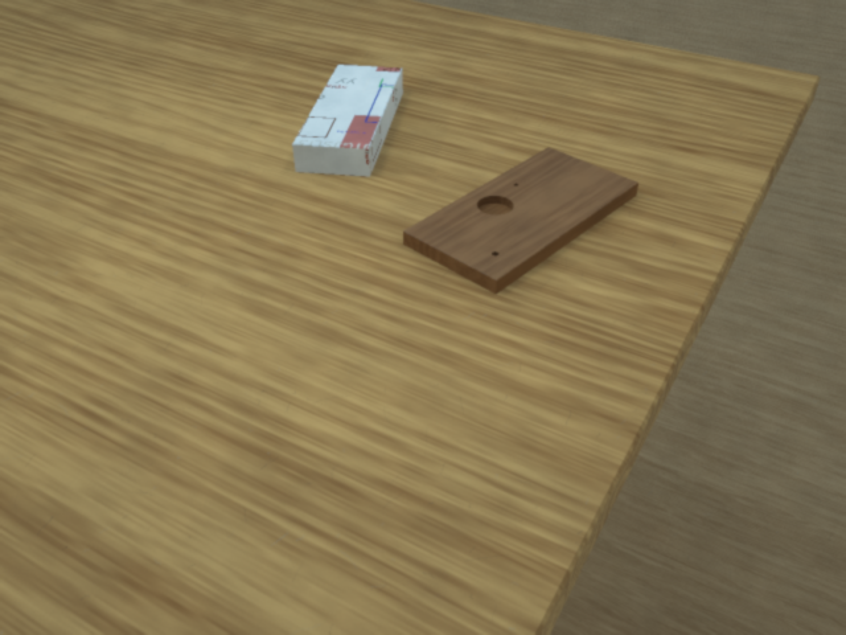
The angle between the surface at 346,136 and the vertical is 90 degrees.
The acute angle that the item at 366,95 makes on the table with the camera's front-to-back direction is 9 degrees.
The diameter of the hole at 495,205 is 1.1 inches.
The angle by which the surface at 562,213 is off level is 0 degrees.
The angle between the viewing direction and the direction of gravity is 51 degrees.
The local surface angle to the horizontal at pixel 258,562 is 0 degrees.
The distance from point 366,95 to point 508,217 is 8.9 inches.
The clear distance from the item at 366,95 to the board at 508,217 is 3.7 inches.
